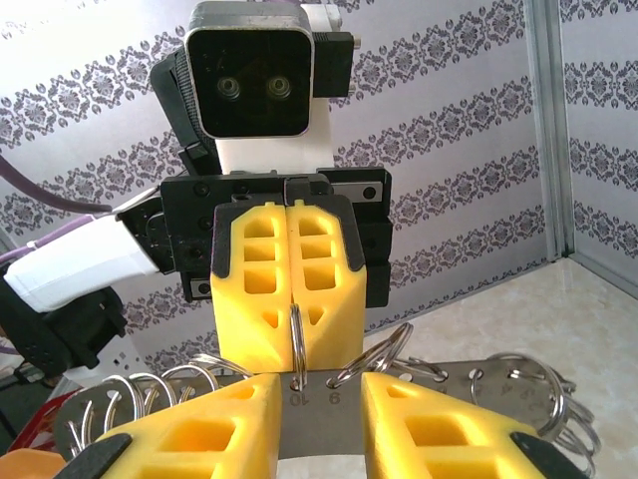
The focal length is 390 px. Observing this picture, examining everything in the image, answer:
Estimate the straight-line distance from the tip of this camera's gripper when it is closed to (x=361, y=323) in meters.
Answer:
0.04

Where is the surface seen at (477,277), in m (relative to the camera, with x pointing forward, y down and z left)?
(0.883, 0.077, -0.356)

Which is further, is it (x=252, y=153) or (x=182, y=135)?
(x=182, y=135)

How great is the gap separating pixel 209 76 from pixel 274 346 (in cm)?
9.5

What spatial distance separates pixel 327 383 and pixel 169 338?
0.81m

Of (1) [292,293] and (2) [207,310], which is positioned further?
(2) [207,310]

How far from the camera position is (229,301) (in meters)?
0.12

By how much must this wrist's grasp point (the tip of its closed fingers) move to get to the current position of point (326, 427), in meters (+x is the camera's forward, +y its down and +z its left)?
(0.021, 0.019, -0.001)

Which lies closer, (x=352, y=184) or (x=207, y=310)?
(x=352, y=184)

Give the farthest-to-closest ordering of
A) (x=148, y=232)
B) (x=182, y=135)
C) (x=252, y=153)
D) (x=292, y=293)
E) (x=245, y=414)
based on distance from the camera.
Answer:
(x=148, y=232) → (x=182, y=135) → (x=252, y=153) → (x=292, y=293) → (x=245, y=414)

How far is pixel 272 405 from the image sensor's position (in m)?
0.08

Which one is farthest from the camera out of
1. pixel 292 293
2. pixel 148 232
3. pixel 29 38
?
pixel 29 38

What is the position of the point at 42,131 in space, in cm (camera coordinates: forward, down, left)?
(63.8, -18.5, 45.6)

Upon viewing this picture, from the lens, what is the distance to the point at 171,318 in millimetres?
815

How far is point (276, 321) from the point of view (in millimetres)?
118

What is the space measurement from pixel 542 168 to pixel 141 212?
2.559ft

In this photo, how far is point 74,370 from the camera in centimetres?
41.8

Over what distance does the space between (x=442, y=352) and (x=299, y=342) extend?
26.11 inches

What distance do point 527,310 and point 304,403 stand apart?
0.73 m

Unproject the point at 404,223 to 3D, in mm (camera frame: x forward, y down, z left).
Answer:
(801, -42, -173)

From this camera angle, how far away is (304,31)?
12.9 cm

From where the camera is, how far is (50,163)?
660 mm

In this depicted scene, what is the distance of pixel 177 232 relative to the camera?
171 millimetres

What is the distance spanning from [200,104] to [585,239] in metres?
0.88

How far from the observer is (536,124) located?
750 millimetres

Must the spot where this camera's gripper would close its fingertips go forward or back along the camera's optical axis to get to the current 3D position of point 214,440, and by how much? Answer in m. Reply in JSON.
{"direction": "back", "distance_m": 0.020}

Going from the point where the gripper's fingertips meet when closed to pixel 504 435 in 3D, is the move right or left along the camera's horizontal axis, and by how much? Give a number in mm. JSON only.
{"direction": "right", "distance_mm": 29}
